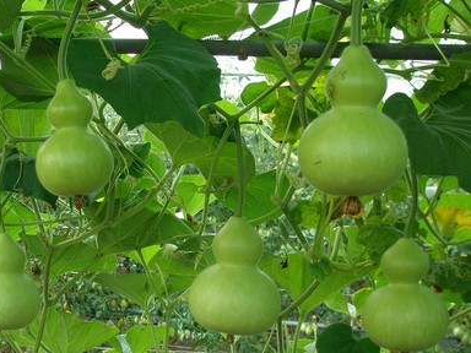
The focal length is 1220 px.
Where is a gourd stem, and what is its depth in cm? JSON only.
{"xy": [239, 170], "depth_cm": 162.8}
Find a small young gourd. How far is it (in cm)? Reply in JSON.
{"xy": [353, 132], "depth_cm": 125.2}
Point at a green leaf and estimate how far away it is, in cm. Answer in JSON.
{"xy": [152, 79], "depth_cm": 150.5}
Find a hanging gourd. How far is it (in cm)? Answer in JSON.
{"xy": [72, 147], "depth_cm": 137.0}
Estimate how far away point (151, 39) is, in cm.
157.7
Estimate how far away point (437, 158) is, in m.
1.54
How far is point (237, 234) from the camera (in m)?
1.61
